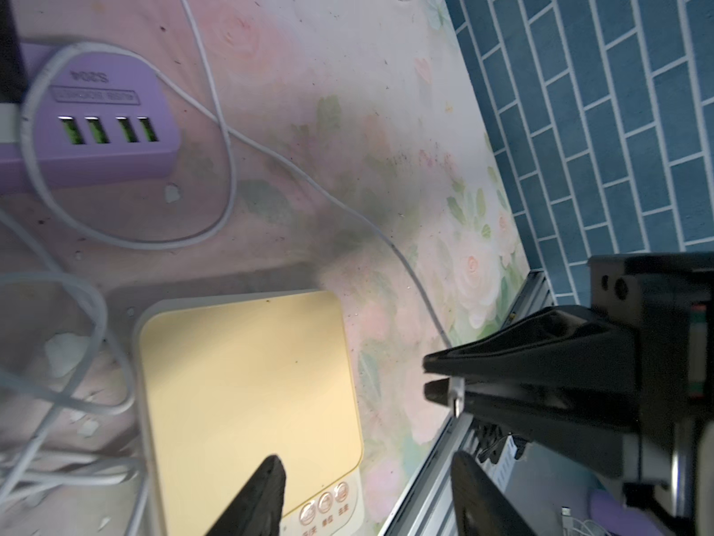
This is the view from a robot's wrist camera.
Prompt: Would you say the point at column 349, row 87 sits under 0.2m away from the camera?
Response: no

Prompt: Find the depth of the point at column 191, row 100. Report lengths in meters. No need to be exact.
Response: 0.21m from the camera.

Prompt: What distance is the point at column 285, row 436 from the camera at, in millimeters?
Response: 180mm from the camera.

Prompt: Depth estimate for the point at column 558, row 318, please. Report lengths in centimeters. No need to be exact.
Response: Approximately 14cm.

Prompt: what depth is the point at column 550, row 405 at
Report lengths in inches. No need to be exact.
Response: Somewhere near 4in.

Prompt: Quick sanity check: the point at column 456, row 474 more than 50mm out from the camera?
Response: yes

